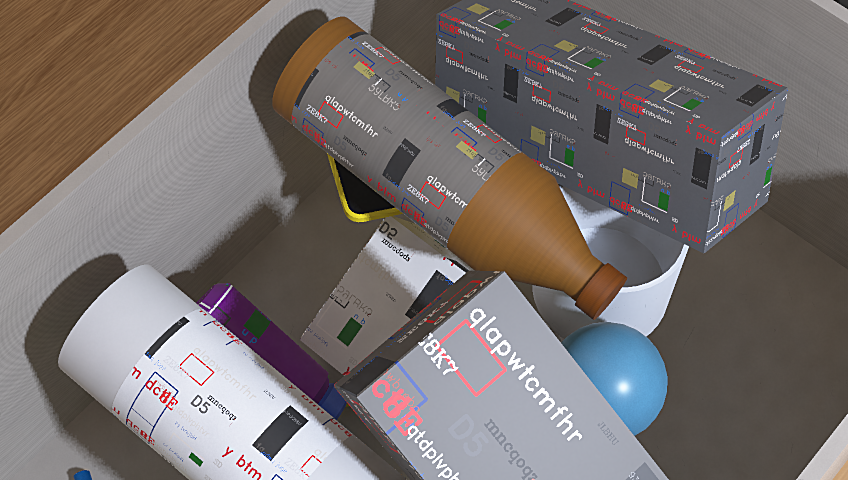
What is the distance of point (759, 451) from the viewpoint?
987mm

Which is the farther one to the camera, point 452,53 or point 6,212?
point 6,212

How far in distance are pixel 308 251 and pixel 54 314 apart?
21.6 centimetres

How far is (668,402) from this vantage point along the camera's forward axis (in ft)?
3.291

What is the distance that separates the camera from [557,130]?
0.876m

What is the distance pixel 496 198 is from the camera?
836 millimetres

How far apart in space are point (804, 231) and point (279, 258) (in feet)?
1.178

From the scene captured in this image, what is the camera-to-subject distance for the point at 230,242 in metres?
1.019

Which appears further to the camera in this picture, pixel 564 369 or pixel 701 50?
pixel 701 50

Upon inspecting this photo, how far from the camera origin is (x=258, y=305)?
1033mm

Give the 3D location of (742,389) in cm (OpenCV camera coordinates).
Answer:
(20.8, 9.8, 100.8)

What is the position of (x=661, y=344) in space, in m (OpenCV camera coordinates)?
(0.157, 0.069, 1.023)

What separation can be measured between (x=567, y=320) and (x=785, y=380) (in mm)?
177

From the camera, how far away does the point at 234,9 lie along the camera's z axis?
2070mm

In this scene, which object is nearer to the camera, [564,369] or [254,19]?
[564,369]

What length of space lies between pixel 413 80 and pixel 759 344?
32.0 centimetres

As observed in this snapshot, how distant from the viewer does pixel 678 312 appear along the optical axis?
1.035 metres

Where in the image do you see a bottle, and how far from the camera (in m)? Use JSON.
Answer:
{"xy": [439, 164], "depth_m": 0.843}
